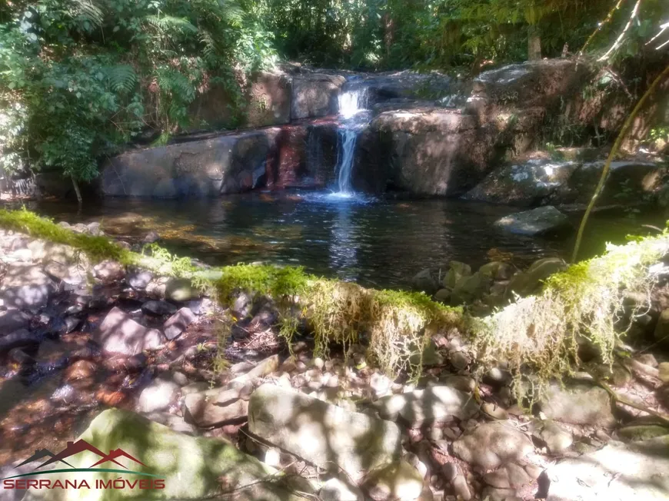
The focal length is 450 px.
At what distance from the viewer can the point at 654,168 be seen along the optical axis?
914 centimetres

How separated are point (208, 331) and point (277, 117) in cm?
1211

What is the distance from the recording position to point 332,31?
70.0 feet

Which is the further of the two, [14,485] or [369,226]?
[369,226]

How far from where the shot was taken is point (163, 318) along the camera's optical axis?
14.8ft

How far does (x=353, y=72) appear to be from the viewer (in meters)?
19.1

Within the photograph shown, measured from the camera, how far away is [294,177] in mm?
13648

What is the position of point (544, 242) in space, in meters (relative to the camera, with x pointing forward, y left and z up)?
(7.50, -3.53, 0.14)

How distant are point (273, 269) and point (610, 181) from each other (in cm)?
856

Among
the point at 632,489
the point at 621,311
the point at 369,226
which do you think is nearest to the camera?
the point at 632,489

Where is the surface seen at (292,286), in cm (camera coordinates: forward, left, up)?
(332, 31, -27)

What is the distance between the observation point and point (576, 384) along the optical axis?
9.33 feet

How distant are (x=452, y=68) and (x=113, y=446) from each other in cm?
621

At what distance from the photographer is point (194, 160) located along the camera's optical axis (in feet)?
39.2

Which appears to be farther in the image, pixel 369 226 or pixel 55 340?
pixel 369 226

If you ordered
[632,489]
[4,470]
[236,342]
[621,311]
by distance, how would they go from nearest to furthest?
[632,489]
[4,470]
[621,311]
[236,342]

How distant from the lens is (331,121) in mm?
14031

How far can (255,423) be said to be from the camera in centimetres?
266

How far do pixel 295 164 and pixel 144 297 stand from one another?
929cm

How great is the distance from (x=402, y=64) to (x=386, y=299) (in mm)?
18939

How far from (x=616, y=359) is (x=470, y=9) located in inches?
165

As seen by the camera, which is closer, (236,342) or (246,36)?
(236,342)

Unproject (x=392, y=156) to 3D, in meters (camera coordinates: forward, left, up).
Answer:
(11.90, -1.54, 2.51)
